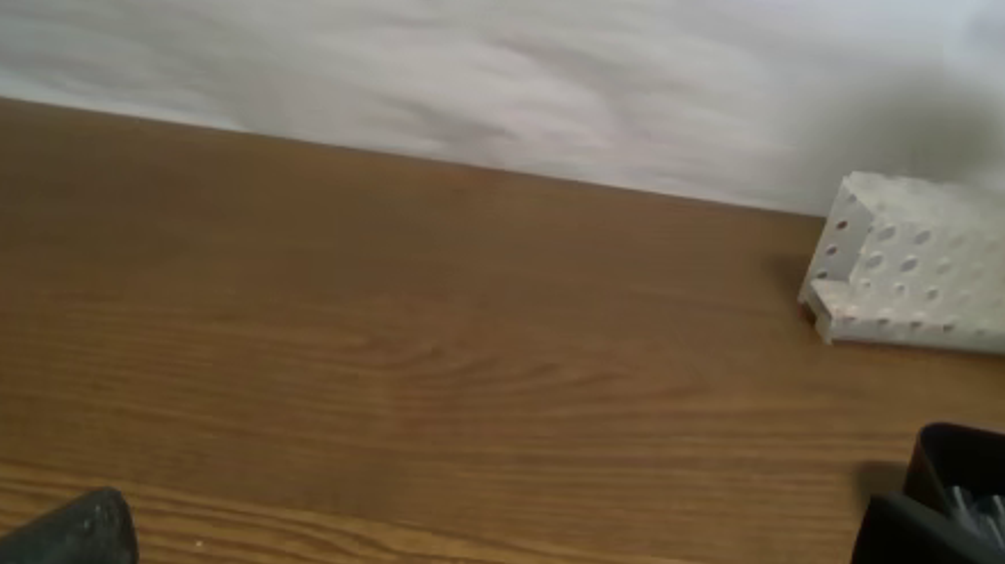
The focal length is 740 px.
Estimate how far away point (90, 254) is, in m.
0.445
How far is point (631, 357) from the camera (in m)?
0.422
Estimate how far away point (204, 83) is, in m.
0.608
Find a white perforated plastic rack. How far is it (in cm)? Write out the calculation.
Position in the image: (953, 266)
Edge pixels: (971, 349), (990, 192)
Apparent size = √((990 - 971)² + (349 - 192)²) = 158 px
True size ≈ 9.8 cm
Depth = focal length · true size / apparent size = 740 · 9.8 / 158 = 45.9 cm
